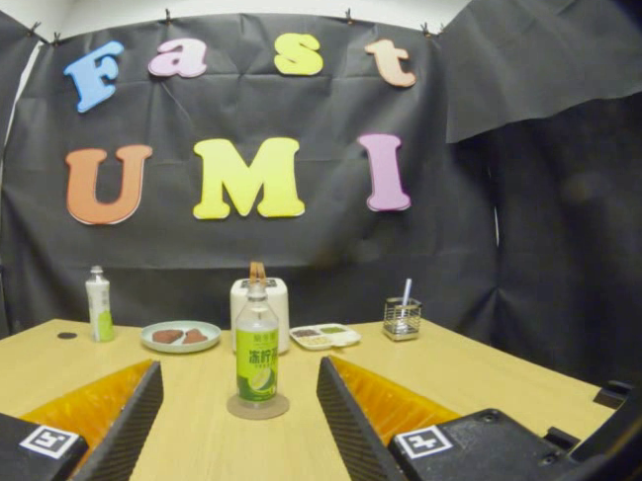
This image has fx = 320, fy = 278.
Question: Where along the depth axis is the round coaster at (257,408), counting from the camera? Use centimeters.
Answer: Somewhere near 38.8 centimeters.

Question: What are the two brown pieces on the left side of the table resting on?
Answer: A plate

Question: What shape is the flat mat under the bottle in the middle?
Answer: Round

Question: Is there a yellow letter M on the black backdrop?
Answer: Yes, there is

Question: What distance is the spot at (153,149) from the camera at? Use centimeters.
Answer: Roughly 86.2 centimeters.

